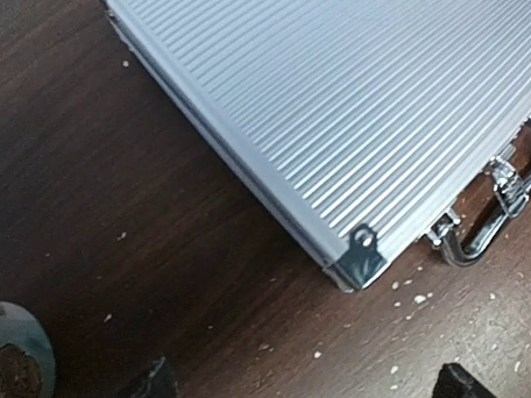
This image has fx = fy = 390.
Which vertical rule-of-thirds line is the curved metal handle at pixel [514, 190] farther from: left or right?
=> left
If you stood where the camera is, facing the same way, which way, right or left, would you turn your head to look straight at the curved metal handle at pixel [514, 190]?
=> right
